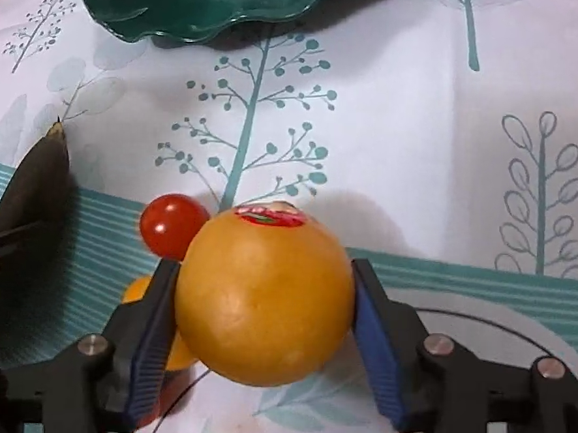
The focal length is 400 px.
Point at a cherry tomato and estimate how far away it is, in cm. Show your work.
Position in the image: (169, 222)
Edge pixels: (152, 251), (187, 196)
Size in the image = √((187 − 152)² + (251 − 196)²) = 65 px
Real size ≈ 2.5 cm
Depth = focal length × real size / size in the image = 400 × 2.5 / 65 = 15.4 cm
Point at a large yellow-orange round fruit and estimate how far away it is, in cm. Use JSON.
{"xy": [263, 290], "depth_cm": 9.0}
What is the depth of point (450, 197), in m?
0.14
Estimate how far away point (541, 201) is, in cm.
12.4
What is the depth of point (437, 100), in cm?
15.5
